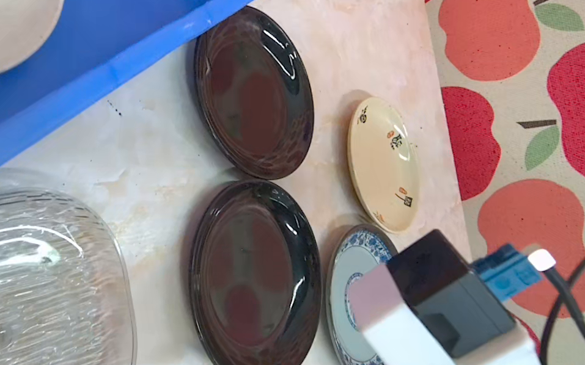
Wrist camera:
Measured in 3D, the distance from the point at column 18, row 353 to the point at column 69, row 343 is 1.2in.
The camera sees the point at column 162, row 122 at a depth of 11.8in.
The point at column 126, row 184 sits 10.6in from the camera.
